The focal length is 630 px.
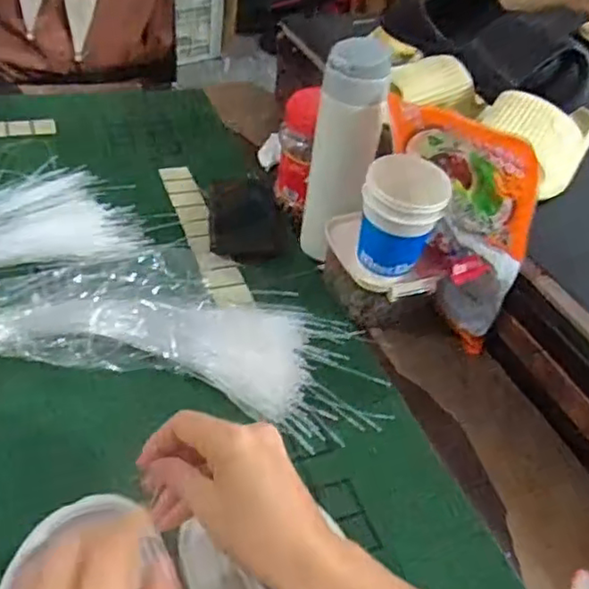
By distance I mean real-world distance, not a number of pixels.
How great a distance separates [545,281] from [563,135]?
192 mm

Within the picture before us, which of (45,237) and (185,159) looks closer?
(45,237)

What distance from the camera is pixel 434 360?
61.5 centimetres

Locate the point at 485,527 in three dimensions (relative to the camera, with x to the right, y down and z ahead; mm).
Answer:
(139, 171, 462)

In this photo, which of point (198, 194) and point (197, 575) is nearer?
point (197, 575)

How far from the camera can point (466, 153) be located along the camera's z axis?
54.8cm

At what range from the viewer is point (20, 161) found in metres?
0.743

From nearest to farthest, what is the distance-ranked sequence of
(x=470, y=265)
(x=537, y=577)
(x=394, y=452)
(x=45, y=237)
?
(x=537, y=577) < (x=394, y=452) < (x=470, y=265) < (x=45, y=237)

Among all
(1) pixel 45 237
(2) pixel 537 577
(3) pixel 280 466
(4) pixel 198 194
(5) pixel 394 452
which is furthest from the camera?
(4) pixel 198 194

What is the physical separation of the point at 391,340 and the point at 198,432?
0.304 metres

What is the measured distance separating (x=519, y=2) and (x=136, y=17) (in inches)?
25.21

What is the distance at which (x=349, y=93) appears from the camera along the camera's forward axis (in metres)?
0.583

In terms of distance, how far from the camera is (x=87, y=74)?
3.456ft

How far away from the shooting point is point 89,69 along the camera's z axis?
1050mm

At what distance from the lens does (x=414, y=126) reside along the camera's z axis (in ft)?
1.883

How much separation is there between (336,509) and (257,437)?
0.140 m

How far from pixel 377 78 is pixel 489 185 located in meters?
0.147

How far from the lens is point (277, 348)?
1.775 feet

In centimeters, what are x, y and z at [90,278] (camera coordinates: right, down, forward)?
(-17.4, -1.3, 53.9)

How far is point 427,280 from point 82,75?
742mm

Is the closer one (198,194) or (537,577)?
(537,577)

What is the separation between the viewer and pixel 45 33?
39.52 inches

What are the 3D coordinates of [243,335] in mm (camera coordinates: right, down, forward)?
(-44, 35, 539)
